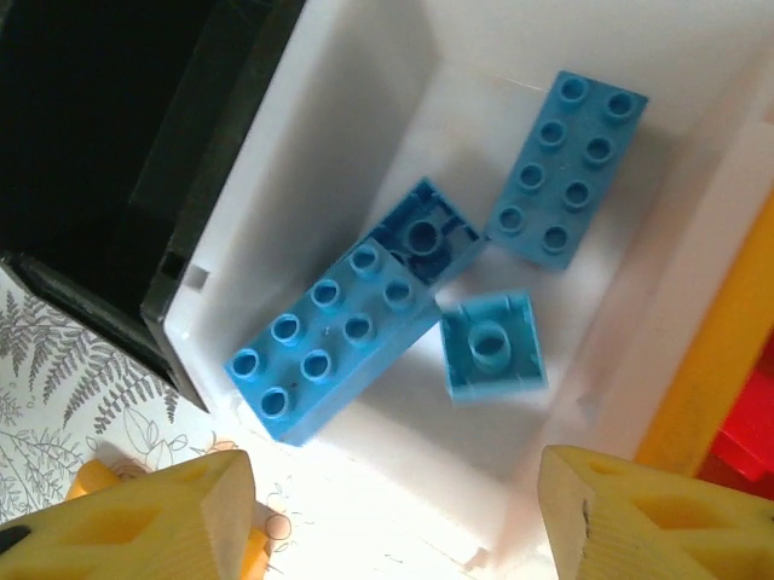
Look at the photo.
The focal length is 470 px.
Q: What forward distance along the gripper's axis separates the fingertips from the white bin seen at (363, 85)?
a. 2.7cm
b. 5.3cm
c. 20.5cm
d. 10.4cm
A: d
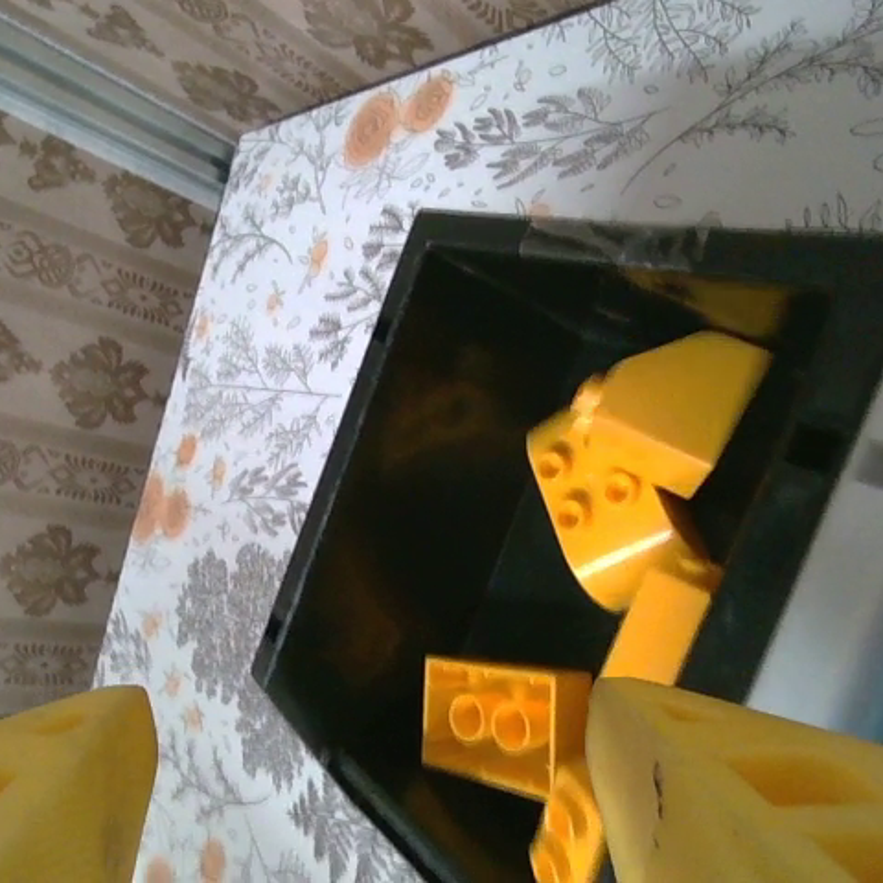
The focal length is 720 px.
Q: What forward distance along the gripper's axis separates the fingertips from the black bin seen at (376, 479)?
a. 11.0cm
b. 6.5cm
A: a
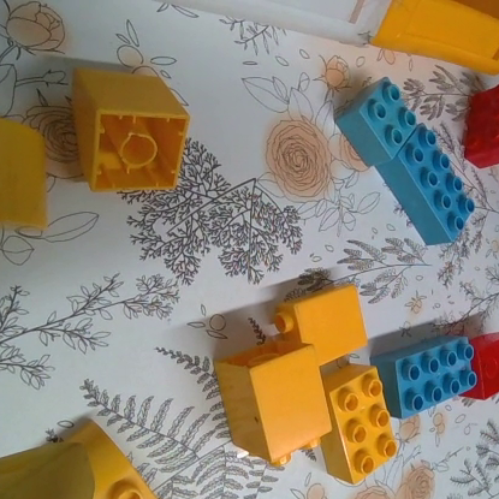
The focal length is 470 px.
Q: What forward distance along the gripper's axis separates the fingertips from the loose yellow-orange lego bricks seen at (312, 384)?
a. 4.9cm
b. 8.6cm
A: b
